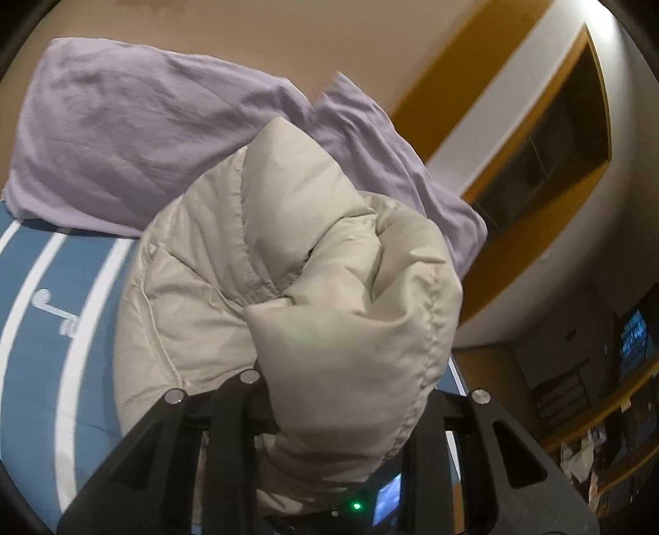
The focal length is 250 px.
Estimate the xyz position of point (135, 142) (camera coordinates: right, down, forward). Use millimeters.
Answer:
(-276, -182, 250)

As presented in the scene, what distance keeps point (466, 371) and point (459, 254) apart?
1899 mm

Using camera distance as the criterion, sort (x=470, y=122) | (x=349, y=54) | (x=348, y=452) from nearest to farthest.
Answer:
(x=348, y=452) < (x=349, y=54) < (x=470, y=122)

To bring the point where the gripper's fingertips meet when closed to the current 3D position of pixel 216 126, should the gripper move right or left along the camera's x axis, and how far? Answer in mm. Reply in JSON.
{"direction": "left", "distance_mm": 164}

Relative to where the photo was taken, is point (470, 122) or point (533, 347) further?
point (533, 347)

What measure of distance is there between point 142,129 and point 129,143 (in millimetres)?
28

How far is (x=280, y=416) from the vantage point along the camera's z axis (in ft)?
0.204

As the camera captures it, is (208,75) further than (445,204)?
No

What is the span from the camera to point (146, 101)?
0.226m

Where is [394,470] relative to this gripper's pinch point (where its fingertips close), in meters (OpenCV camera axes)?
(0.049, 0.112, 0.007)

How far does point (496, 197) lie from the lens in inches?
43.93

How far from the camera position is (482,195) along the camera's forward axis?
43.23 inches

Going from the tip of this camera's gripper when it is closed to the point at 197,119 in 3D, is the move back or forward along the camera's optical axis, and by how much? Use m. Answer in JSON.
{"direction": "forward", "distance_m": 0.153}

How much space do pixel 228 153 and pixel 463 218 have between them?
1.864 ft

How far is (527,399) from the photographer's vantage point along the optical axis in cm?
243.8

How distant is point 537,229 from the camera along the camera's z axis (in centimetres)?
107.3

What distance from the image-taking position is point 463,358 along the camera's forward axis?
2.100 metres

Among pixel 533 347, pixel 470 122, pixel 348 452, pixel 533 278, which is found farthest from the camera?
pixel 533 347

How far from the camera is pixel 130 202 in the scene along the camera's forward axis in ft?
0.981

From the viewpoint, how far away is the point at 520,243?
1175 mm

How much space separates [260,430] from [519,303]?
2.173 metres

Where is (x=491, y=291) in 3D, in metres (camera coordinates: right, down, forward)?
(1.000, 0.135, 1.315)

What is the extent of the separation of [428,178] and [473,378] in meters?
2.228

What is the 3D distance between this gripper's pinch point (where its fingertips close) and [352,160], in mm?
383

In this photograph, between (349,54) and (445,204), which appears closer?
(349,54)

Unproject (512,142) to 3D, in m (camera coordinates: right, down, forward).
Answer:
(0.568, -0.392, 0.551)

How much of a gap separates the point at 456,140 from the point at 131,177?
0.706m
